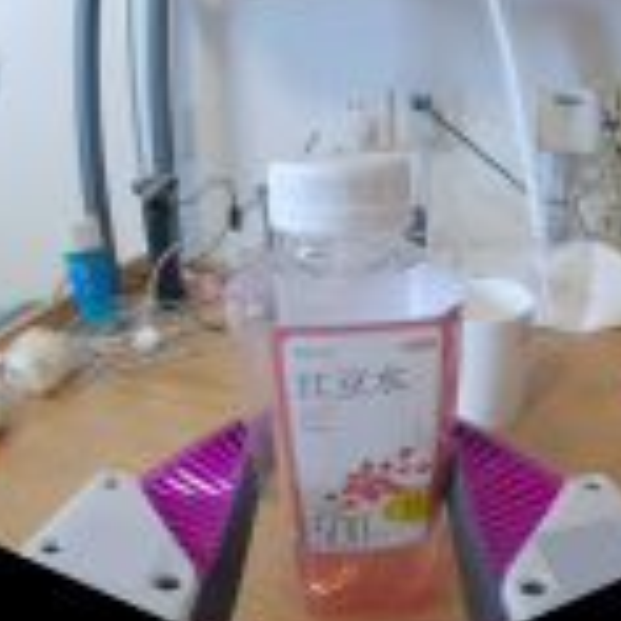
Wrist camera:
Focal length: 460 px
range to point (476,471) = 119 millimetres
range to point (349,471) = 116 millimetres
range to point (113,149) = 672 millimetres
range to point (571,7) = 441 millimetres
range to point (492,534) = 90 millimetres
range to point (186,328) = 475 millimetres
